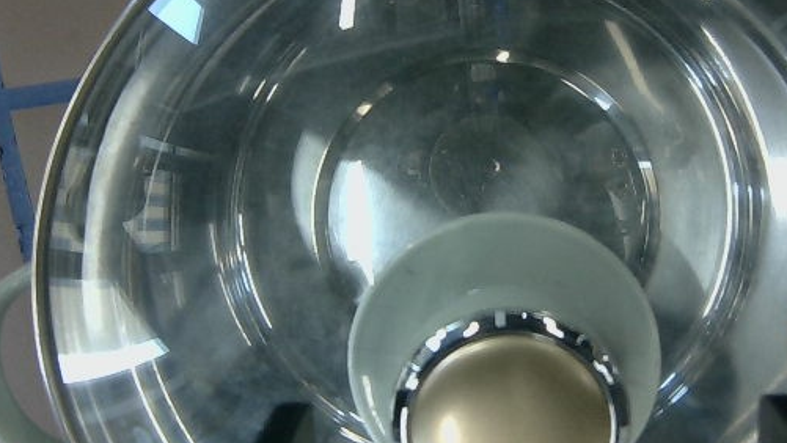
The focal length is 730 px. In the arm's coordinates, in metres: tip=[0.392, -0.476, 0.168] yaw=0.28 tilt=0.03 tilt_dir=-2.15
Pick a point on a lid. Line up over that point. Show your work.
Lid: at (281, 184)
Going straight down, the gripper lands at: (531, 412)
Error right in the picture ≈ -0.086 m
Error up in the picture ≈ 0.032 m
Picture right, in the arm's axes = (cos(yaw), sin(yaw)) = (cos(0.28), sin(0.28)) = (0.961, 0.276)
Picture up, in the arm's axes = (-sin(yaw), cos(yaw)) = (-0.276, 0.961)
Move = error right * picture right + error up * picture up = -0.086 * (0.961, 0.276) + 0.032 * (-0.276, 0.961) = (-0.091, 0.007) m
New position = tip + move = (0.392, -0.476) + (-0.091, 0.007) = (0.301, -0.469) m
Distance to move = sqrt((-0.091)^2 + 0.007^2) = 0.091 m
Lined up before the move (within 0.02 m)? 0.091 >= 0.02, so no
